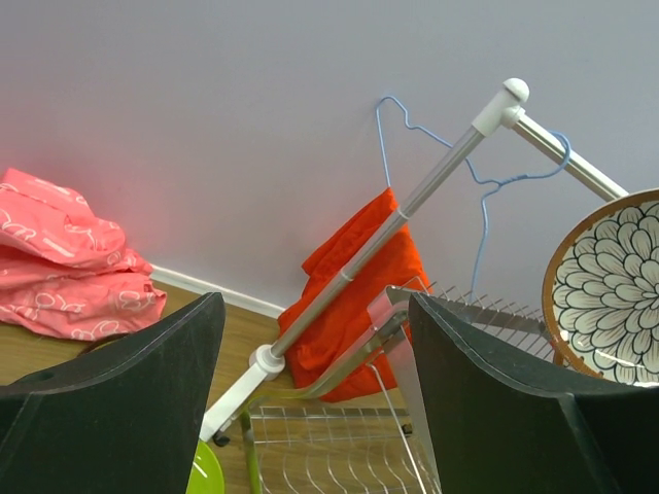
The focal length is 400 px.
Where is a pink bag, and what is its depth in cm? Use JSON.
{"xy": [74, 283], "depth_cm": 55.4}
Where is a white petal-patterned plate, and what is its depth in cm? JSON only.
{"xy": [600, 288], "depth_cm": 39.9}
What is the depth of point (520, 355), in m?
0.087
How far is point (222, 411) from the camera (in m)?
0.586
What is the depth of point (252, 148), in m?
0.626
